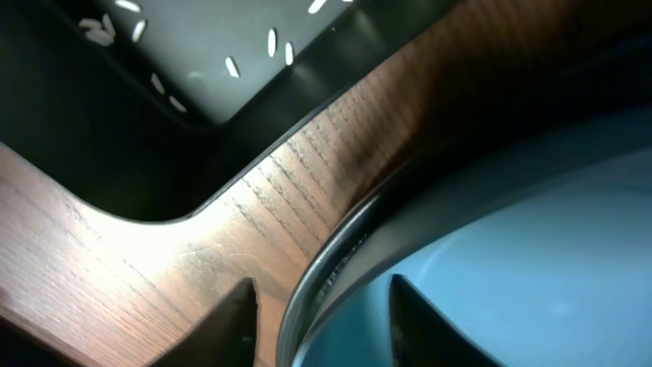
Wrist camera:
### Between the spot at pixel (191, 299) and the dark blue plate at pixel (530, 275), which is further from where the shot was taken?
spot at pixel (191, 299)

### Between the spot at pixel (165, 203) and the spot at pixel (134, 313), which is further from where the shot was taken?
spot at pixel (134, 313)

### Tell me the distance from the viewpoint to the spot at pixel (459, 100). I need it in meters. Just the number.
0.102

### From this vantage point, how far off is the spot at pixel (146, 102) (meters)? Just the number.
0.109

